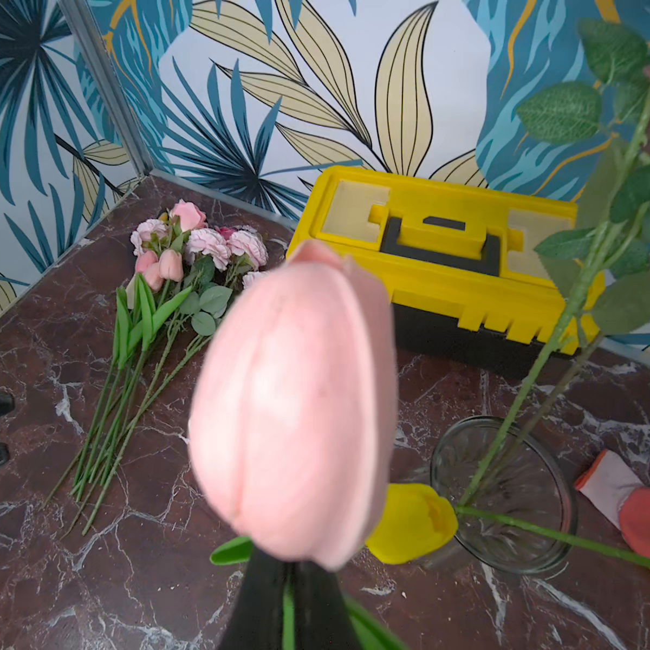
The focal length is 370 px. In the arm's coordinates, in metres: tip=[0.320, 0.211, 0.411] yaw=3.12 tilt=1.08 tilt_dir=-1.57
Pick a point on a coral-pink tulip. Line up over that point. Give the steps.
Coral-pink tulip: at (311, 506)
Going straight down, the gripper lands at: (302, 582)
Gap right in the image ≈ 0.006 m
Gap up in the image ≈ -0.001 m
Image right, in the arm's axes = (cos(yaw), sin(yaw)) = (cos(3.12), sin(3.12)) = (-1.000, 0.022)
Image up, in the arm's axes = (-sin(yaw), cos(yaw)) = (-0.022, -1.000)
Move = gap right * image right + gap up * image up = 0.006 * (-1.000, 0.022) + (-0.001) * (-0.022, -1.000) = (-0.006, 0.001) m
Target = tip + move = (0.320, 0.211) + (-0.006, 0.001) = (0.314, 0.212) m
Length of the move = sqrt((-0.006)^2 + 0.001^2) = 0.006 m
Already lined up (within 0.02 m)? 0.006 < 0.02, so yes
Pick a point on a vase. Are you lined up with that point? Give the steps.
Vase: at (528, 491)
Going straight down, the gripper lands at: (302, 582)
Gap right in the image ≈ 0.179 m
Gap up in the image ≈ 0.052 m
Image right, in the arm's axes = (cos(yaw), sin(yaw)) = (cos(3.12), sin(3.12)) = (-1.000, 0.022)
Image up, in the arm's axes = (-sin(yaw), cos(yaw)) = (-0.022, -1.000)
Move = gap right * image right + gap up * image up = 0.179 * (-1.000, 0.022) + 0.052 * (-0.022, -1.000) = (-0.180, -0.048) m
Target = tip + move = (0.320, 0.211) + (-0.180, -0.048) = (0.140, 0.163) m
Length of the move = sqrt((-0.180)^2 + (-0.048)^2) = 0.186 m
Lined up (within 0.02 m)? 0.186 >= 0.02, so no
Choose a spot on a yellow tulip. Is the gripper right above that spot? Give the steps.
Yellow tulip: at (416, 529)
Going straight down, the gripper lands at: (302, 582)
Gap right in the image ≈ 0.055 m
Gap up in the image ≈ 0.010 m
Image right, in the arm's axes = (cos(yaw), sin(yaw)) = (cos(3.12), sin(3.12)) = (-1.000, 0.022)
Image up, in the arm's axes = (-sin(yaw), cos(yaw)) = (-0.022, -1.000)
Move = gap right * image right + gap up * image up = 0.055 * (-1.000, 0.022) + 0.010 * (-0.022, -1.000) = (-0.055, -0.009) m
Target = tip + move = (0.320, 0.211) + (-0.055, -0.009) = (0.265, 0.202) m
Length of the move = sqrt((-0.055)^2 + (-0.009)^2) = 0.056 m
Lined up (within 0.02 m)? 0.056 >= 0.02, so no
